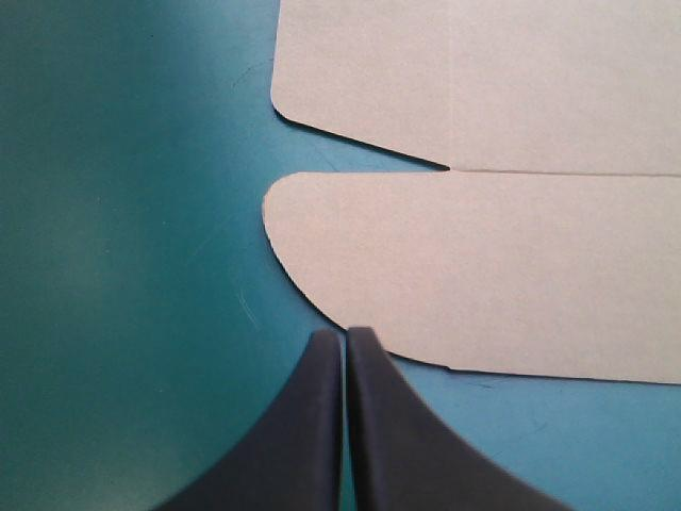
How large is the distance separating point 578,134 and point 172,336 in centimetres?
22.6

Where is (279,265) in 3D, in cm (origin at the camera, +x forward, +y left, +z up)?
(25.6, 2.8, -1.8)

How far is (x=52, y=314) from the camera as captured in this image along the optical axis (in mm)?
253

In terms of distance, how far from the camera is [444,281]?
24.7 cm

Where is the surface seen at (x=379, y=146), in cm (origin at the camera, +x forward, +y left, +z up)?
(28.0, -2.3, 4.4)

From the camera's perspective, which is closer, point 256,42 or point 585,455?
point 585,455

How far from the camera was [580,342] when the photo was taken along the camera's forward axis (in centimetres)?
23.1

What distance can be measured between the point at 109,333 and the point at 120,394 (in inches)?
1.15

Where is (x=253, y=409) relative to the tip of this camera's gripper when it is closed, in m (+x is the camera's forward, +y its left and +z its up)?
(0.109, 0.037, -0.046)

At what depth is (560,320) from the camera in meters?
0.236

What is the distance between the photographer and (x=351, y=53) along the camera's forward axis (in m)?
0.308

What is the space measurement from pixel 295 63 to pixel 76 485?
0.777ft

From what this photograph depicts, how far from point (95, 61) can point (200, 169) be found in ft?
0.349

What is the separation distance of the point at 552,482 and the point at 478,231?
111 mm

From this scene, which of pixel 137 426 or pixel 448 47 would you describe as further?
pixel 448 47

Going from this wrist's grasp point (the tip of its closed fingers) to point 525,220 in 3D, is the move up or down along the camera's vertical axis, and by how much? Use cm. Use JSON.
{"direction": "up", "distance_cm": 3.6}

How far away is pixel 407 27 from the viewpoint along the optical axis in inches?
12.35

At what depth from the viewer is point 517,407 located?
0.222 m

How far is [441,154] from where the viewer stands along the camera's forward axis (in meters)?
0.275

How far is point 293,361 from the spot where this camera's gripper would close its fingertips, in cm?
12.1

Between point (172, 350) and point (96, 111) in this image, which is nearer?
point (172, 350)

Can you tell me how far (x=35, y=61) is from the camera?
1.056 feet

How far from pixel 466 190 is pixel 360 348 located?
179 mm

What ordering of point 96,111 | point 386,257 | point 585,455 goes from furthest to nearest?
1. point 96,111
2. point 386,257
3. point 585,455

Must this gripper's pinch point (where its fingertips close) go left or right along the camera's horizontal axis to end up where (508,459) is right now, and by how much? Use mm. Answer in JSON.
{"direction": "right", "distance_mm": 67}

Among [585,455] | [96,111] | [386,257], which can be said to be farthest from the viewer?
[96,111]

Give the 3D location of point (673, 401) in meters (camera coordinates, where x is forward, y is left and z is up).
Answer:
(0.219, -0.139, -0.071)
